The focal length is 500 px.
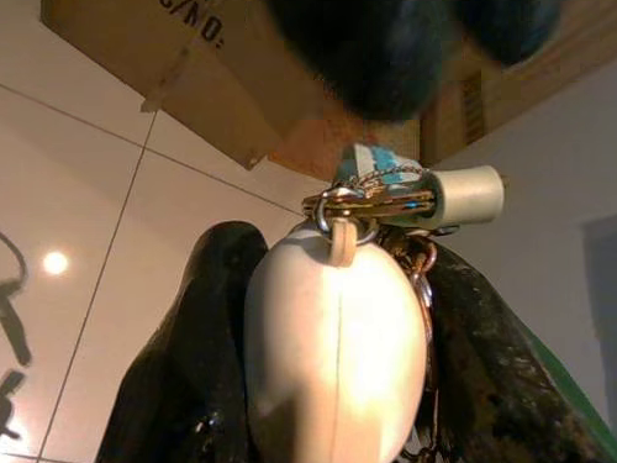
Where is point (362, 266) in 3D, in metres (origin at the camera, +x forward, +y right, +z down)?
(0.069, 0.007, 0.005)

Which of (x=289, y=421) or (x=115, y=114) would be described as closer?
(x=289, y=421)

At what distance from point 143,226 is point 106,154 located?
0.139m

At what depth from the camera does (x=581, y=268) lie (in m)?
0.685

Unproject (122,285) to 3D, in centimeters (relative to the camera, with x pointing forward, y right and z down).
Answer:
(78.7, -29.7, 8.7)

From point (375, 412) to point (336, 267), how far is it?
0.019 m

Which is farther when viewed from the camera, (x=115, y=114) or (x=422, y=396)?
(x=115, y=114)

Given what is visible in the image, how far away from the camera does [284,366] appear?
0.062m

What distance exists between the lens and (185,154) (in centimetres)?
91.6

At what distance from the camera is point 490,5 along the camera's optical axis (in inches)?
3.58

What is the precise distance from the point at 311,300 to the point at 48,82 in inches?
36.05

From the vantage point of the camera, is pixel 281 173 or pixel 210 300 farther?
pixel 281 173

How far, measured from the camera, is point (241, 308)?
71mm

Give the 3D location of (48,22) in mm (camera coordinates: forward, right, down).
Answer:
(850, -462, -371)

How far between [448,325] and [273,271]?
2.5cm

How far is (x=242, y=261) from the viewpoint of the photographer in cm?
7.8

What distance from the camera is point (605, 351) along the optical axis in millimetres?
611

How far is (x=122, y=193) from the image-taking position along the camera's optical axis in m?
0.825

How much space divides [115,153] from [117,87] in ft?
0.424

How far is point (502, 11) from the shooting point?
0.090 m

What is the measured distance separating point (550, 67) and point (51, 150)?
3.072 feet
